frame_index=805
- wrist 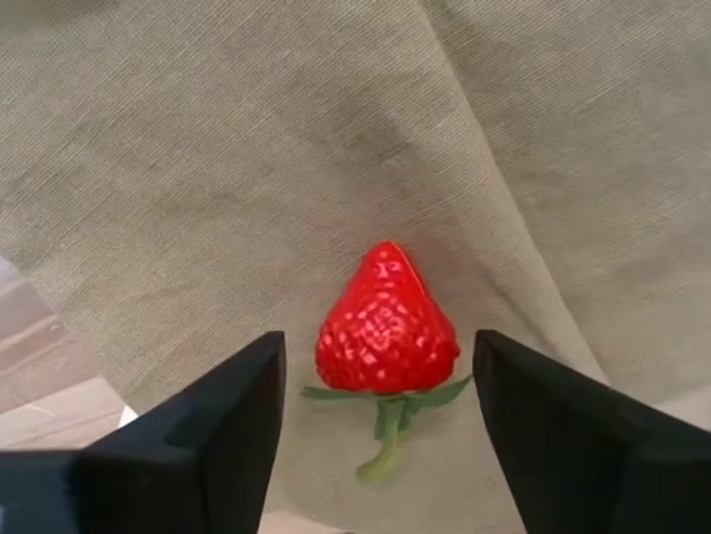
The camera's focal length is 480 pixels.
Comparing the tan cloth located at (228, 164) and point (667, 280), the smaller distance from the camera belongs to the tan cloth located at (228, 164).
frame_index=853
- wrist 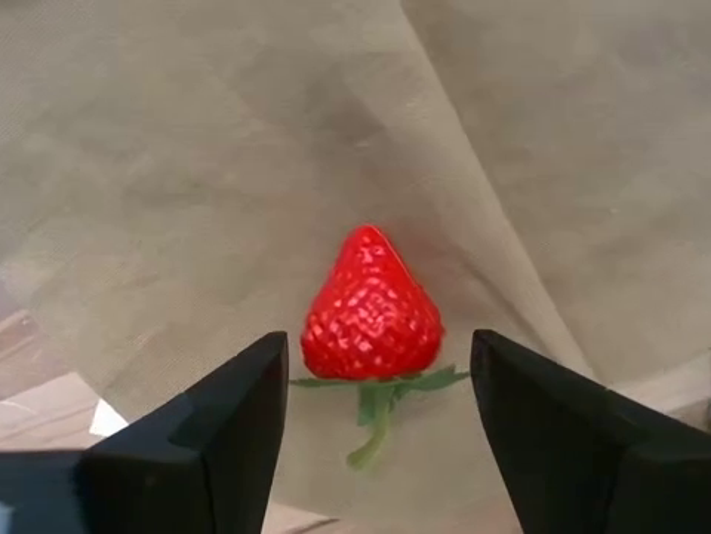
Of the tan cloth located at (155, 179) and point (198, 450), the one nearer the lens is point (198, 450).
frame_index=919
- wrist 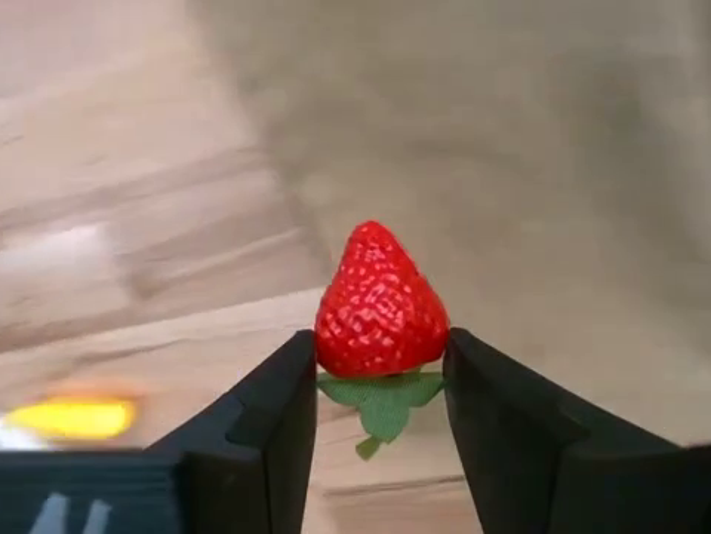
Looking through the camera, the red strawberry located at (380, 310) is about 9.9 cm away.
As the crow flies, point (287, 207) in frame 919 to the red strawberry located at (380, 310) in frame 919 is 7.3 cm.
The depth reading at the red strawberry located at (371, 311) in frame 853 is 9.7 cm.
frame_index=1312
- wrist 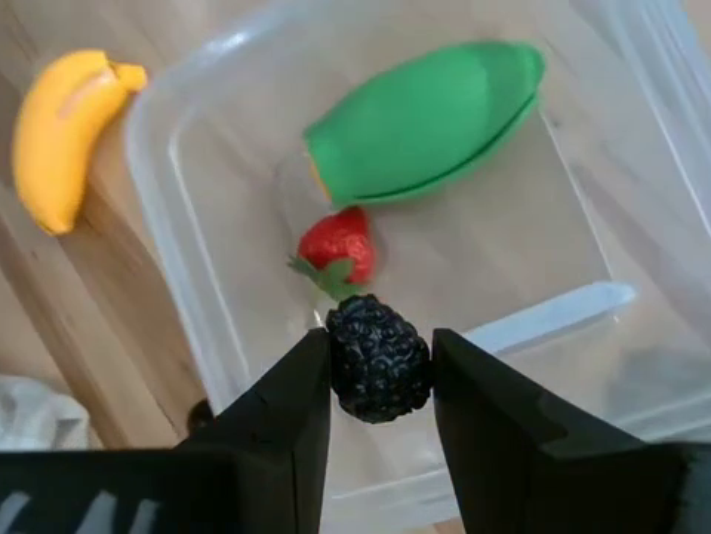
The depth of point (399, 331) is 10.1 cm.
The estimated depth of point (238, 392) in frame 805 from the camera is 7.3 cm.
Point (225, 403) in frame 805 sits 6.9 cm from the camera.
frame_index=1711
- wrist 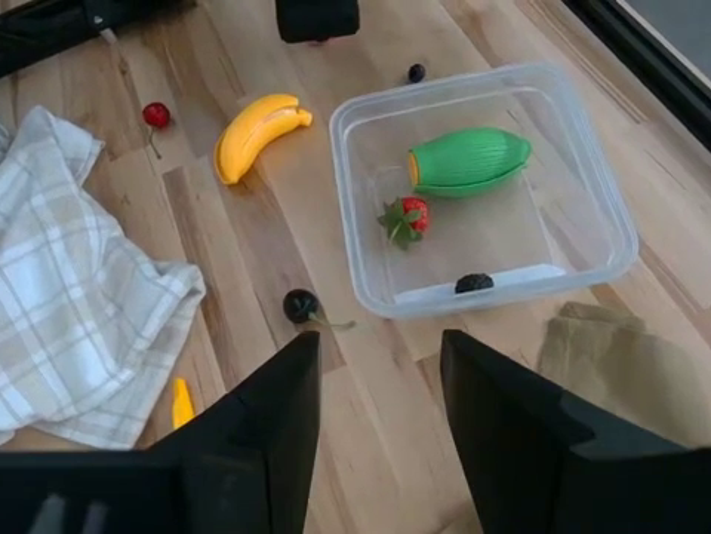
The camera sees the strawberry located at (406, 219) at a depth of 34.6 cm.
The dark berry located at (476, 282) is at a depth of 33.5 cm.
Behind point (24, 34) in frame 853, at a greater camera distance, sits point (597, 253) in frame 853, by 3.7 cm.
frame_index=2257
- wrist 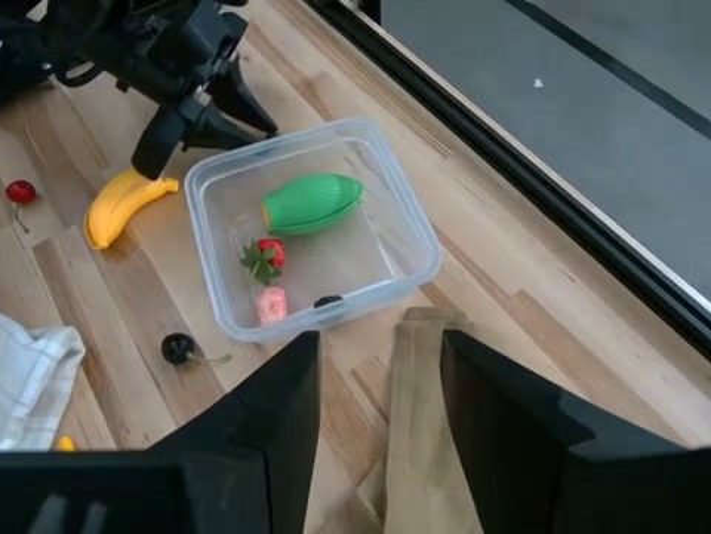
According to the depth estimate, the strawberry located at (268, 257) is 39.3 cm from the camera.
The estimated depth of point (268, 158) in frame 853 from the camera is 9.7 cm.
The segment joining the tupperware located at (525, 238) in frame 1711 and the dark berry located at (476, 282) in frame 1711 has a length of 6.1 cm.
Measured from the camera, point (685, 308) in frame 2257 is 38.8 cm away.
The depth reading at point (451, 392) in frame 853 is 14.6 cm.
